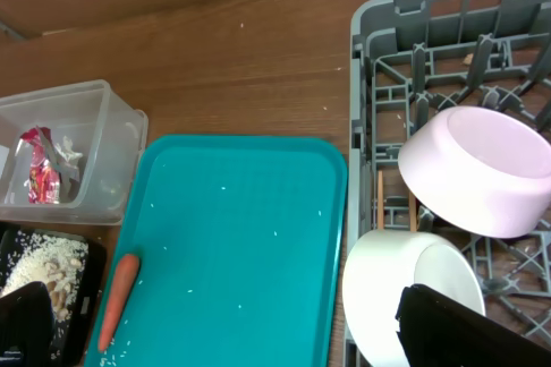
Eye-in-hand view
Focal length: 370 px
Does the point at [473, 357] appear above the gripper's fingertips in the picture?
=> no
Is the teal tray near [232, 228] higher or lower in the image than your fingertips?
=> higher
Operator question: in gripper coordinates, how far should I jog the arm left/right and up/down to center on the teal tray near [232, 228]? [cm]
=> right: 0.7 cm; down: 19.2 cm
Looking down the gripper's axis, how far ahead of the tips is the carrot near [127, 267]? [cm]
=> approx. 31.7 cm
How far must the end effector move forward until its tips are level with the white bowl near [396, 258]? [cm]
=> approx. 15.4 cm
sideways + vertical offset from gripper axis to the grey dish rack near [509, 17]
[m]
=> right: 0.279 m; up: 0.058 m
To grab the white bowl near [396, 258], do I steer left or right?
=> right
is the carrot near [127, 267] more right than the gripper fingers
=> no
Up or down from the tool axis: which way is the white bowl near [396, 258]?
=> down
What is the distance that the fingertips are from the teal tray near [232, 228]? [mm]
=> approx. 376 mm
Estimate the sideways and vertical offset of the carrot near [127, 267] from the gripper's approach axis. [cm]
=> left: 13.3 cm; down: 25.2 cm
